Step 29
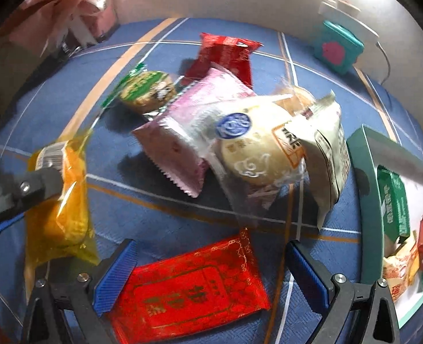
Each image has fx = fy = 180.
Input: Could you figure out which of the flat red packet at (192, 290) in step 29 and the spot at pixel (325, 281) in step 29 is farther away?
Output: The flat red packet at (192, 290) in step 29.
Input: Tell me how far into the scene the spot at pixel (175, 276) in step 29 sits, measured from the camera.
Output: 0.089 metres.
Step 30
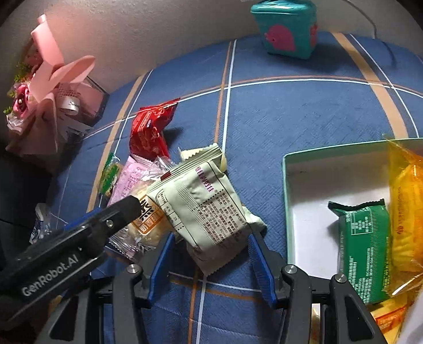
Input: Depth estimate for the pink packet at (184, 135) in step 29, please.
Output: 0.095 metres.
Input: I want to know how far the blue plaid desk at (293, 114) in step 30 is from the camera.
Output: 0.163 metres.
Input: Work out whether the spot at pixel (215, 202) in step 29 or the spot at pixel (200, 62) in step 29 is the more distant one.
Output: The spot at pixel (200, 62) in step 29.
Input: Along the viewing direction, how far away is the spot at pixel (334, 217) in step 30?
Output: 0.112 metres.
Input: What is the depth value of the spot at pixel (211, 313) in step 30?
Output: 0.121 metres.
